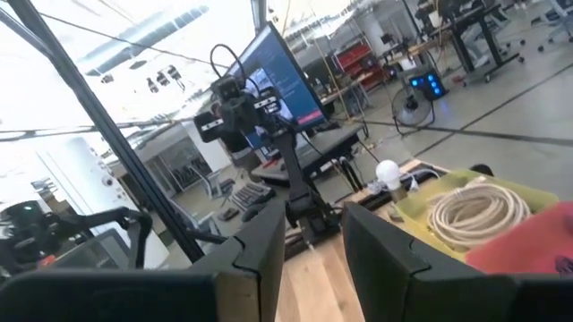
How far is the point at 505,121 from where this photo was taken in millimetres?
2831

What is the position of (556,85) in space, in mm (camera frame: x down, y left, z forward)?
(-786, -2689, 2923)

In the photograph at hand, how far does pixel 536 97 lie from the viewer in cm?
289.9

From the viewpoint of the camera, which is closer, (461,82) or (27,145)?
(27,145)

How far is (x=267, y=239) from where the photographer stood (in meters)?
0.074

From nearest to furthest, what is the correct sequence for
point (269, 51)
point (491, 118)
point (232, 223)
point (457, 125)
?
point (269, 51) → point (232, 223) → point (491, 118) → point (457, 125)

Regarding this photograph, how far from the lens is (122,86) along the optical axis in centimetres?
414.1

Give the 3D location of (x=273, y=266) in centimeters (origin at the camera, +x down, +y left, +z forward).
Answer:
(2.7, 0.4, 7.5)

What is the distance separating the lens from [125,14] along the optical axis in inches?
141.62

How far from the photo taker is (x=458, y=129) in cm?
321.9

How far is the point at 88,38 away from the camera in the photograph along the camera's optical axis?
3556mm

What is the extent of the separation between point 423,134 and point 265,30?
3.122 m

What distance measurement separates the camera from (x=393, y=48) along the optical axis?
4885mm

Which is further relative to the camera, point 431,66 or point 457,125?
point 431,66

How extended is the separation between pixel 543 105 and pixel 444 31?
218.9 centimetres

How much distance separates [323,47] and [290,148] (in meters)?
4.388

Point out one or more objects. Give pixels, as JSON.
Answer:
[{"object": "coiled pale cable", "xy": [474, 211]}]

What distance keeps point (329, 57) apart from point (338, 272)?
4.723 metres
